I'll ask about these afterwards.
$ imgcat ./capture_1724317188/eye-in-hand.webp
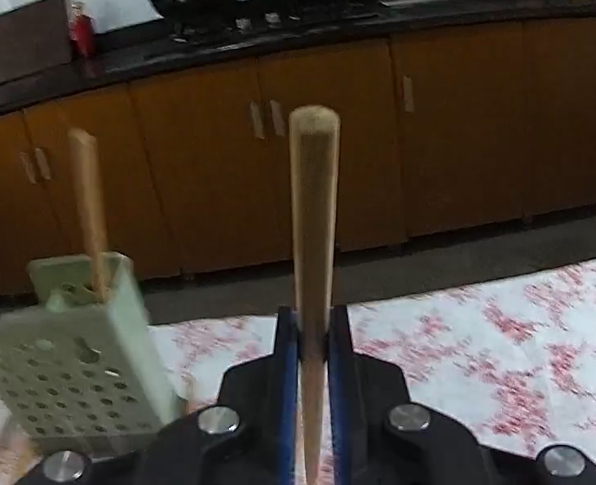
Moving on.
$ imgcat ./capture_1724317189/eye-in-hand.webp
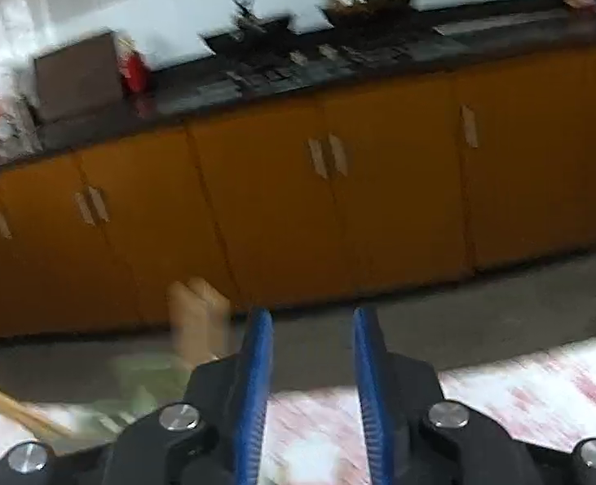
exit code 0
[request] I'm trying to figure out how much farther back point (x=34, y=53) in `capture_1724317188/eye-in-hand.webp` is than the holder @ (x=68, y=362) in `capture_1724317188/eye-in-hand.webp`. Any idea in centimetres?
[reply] 143.0 centimetres
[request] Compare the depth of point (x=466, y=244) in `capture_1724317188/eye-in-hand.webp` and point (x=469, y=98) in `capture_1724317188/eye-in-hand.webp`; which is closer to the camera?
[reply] point (x=469, y=98) in `capture_1724317188/eye-in-hand.webp`
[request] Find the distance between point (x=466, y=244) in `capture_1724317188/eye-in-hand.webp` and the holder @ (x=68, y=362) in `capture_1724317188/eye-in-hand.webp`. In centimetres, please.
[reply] 152.1 centimetres
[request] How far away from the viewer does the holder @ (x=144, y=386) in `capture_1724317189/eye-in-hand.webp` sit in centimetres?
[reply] 32.6 centimetres
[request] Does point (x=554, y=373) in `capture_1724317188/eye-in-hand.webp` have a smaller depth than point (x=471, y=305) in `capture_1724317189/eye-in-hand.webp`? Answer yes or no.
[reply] yes
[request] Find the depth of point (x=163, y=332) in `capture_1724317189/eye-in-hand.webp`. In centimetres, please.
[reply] 177.4 centimetres
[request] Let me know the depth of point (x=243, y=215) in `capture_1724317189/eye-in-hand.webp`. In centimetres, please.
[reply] 149.5 centimetres
